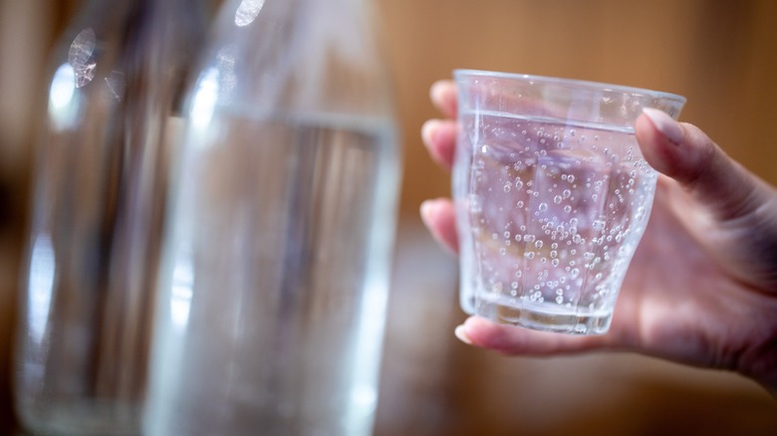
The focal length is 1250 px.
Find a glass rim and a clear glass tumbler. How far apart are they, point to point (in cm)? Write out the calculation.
Glass rim: pixel (571, 83), depth ~ 41.7 cm
Clear glass tumbler: pixel (549, 196), depth ~ 42.9 cm
Difference in the image plane ~ 3.8 cm
Depth difference = 42.9 - 41.7 = 1.2 cm
Total distance = sqrt(difference in the image plane**2 + depth difference**2) = sqrt(3.8**2 + 1.2**2) = 4.0 cm
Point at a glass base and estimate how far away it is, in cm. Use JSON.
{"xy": [546, 318], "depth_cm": 44.1}
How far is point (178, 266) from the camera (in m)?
0.581
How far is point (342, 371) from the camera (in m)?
0.592
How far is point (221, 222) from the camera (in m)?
0.577
